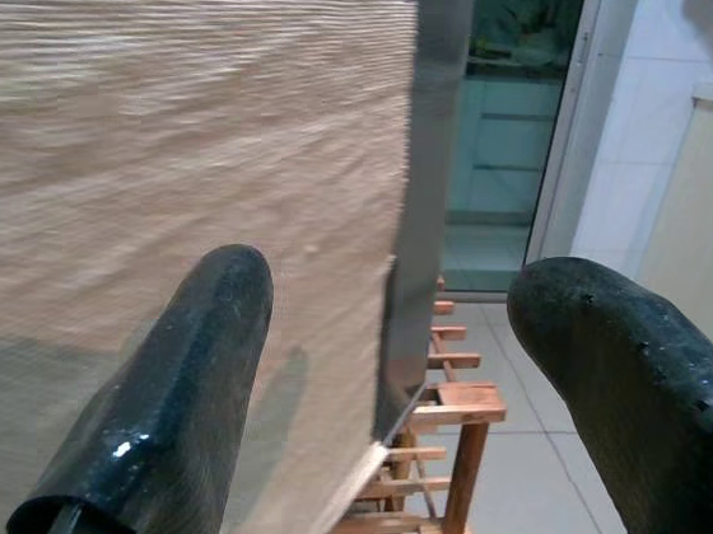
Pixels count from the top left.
What's the camera depth reading for the spot at pixel (x=247, y=260)?
[a] 6.2 centimetres
[b] 9.4 centimetres
b
Looking at this photo, what's the depth of the spot at pixel (x=206, y=519)?
[a] 10.3 centimetres
[b] 6.8 centimetres
[c] 4.5 centimetres
[d] 15.7 centimetres
b
Estimate the camera's range to the spot at pixel (x=578, y=321).
[a] 8.1 centimetres
[b] 3.3 centimetres
[c] 5.2 centimetres
a
closer one? the spot at pixel (x=521, y=317) / the spot at pixel (x=205, y=528)
[a] the spot at pixel (x=205, y=528)
[b] the spot at pixel (x=521, y=317)
a
Give me the direct distance from the spot at pixel (x=689, y=120) to the spot at pixel (x=205, y=528).
[a] 171.1 centimetres
[b] 118.4 centimetres
b
